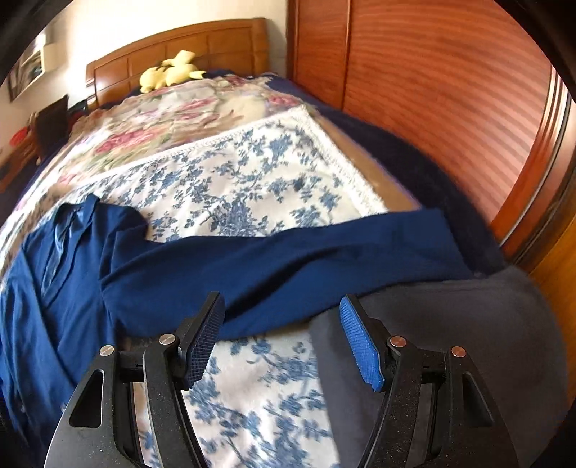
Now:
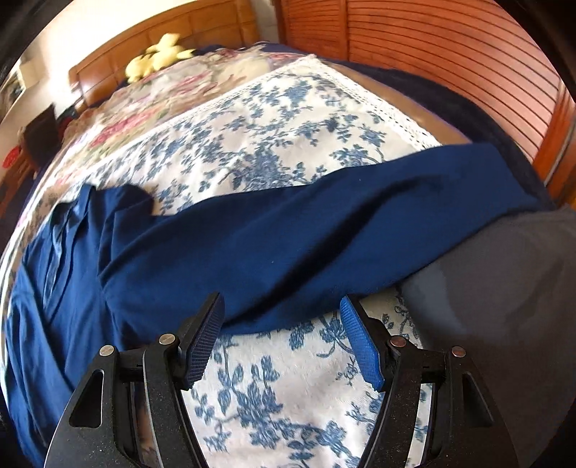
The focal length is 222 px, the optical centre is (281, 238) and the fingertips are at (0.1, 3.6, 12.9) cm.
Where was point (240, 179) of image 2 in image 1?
[217, 223]
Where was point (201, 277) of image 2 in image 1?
[180, 296]
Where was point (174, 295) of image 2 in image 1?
[159, 306]
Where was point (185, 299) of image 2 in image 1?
[167, 310]
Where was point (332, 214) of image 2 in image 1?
[271, 266]
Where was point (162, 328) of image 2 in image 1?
[147, 328]
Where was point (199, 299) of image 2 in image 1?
[176, 311]
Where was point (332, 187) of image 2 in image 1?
[282, 243]
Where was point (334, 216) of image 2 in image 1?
[271, 269]
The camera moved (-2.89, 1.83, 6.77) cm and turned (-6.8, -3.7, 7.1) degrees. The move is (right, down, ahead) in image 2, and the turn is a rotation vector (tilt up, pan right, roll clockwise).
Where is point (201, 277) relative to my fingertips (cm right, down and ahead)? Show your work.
In image 1: (180, 296)
Lens distortion: too large to triangulate
Estimated depth ~ 15.5 cm
Right of the camera ~ -6.0 cm
Down from the camera ~ 2.9 cm
From the fingertips = (right, down, depth) - fingertips = (-6.0, 2.9, 15.5) - (0.1, 3.6, 12.9) = (-6.1, -0.7, 2.6) cm
Would the fingertips close on that exact spot? no
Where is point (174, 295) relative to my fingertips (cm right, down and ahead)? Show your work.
In image 1: (159, 306)
Lens distortion: too large to triangulate
Estimated depth ~ 14.7 cm
Right of the camera ~ -8.0 cm
Down from the camera ~ 4.2 cm
From the fingertips = (right, down, depth) - fingertips = (-8.0, 4.2, 14.7) - (0.1, 3.6, 12.9) = (-8.1, 0.6, 1.8) cm
Would the fingertips close on that exact spot? no
